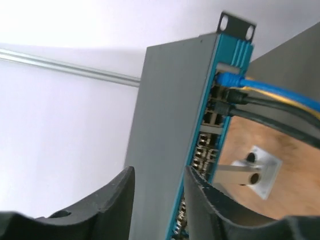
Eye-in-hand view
Measured from the fingertips, the blue plug located at 231,80 is 12cm away.
Ignoring sideways offset, the metal bracket located at 251,172 is ahead of the fingertips along the approach axis by 17cm.
Compared with the fingertips, the metal bracket located at 251,172 sits off to the side by 19cm to the right.
